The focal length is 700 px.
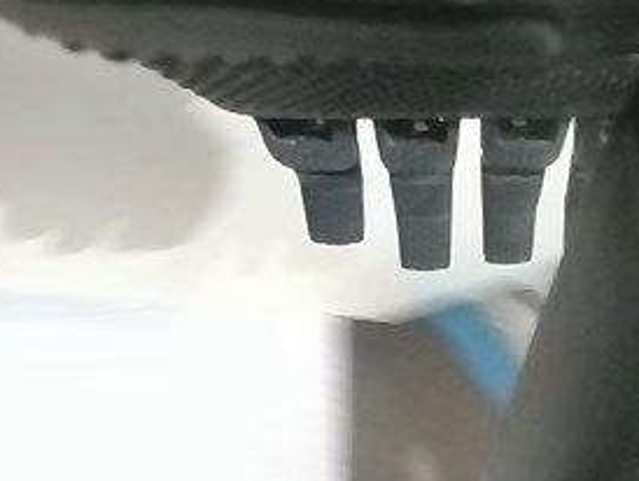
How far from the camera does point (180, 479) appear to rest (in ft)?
2.23

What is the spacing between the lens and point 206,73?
7.5cm

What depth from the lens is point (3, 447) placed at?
0.67 metres

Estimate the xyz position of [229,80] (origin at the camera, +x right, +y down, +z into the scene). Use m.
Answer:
(-0.008, -0.015, 0.075)

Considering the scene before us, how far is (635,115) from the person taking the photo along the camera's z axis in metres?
0.05

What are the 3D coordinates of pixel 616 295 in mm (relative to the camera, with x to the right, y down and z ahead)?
(23, 4, 53)

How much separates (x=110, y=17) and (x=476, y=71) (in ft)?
0.09

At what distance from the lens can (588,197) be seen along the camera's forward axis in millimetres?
60

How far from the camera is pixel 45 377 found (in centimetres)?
68.3

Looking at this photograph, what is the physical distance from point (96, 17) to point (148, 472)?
0.67 meters

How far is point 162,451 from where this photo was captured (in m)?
0.69

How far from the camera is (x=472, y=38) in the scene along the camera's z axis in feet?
0.18

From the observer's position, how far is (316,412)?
71.5cm

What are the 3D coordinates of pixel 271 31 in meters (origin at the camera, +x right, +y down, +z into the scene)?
(-0.003, -0.016, 0.061)
